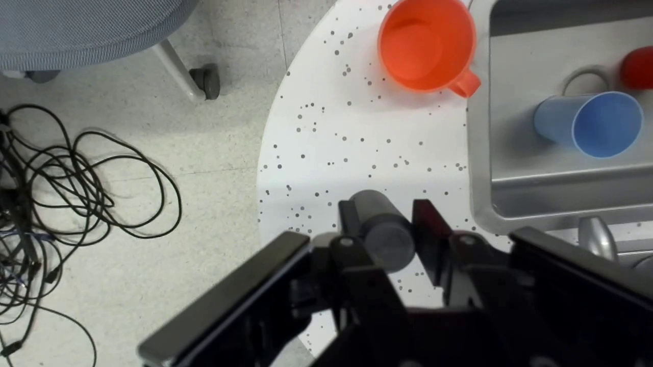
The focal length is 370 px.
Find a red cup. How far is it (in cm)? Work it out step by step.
Pixel: (635, 73)
Opposite edges: (636, 49), (636, 89)
Span in the image = 89 - 49 = 40 px
Actual span: about 3.2 cm
Distance = focal length * actual span / span in the image = 370 * 3.2 / 40 = 29.6 cm
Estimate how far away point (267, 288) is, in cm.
10.2
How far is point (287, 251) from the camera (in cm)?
11.8
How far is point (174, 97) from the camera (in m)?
0.81
